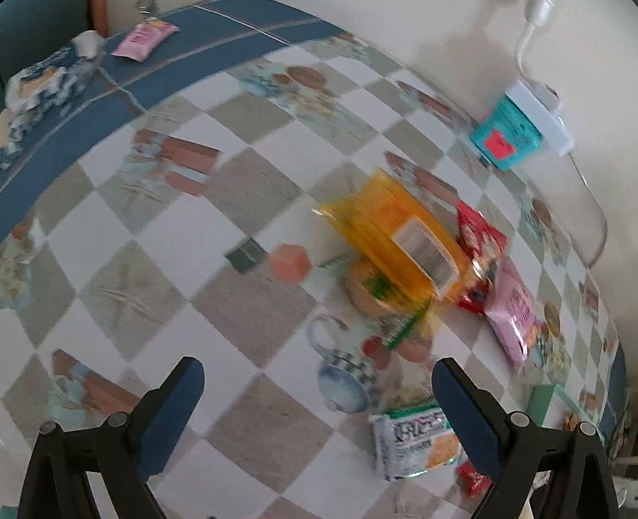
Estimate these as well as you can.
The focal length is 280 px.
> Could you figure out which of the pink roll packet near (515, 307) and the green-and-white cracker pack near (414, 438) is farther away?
The pink roll packet
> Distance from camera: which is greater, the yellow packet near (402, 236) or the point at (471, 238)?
The point at (471, 238)
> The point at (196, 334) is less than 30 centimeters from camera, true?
Yep
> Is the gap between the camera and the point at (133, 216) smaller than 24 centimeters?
Yep
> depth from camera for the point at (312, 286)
19.5 centimeters
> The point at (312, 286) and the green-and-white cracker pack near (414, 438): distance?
12.7 centimeters
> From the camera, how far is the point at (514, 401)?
20.9 centimeters
